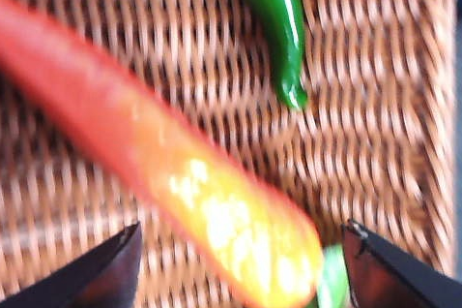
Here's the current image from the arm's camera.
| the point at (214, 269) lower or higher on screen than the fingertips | lower |
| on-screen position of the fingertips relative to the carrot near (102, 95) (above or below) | below |
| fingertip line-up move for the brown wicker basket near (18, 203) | 7.4 cm to the left / 0.3 cm up |
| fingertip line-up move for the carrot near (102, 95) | 4.1 cm to the left / 4.1 cm up |
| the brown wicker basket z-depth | 14.6 cm |
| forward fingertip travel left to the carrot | 1.1 cm |
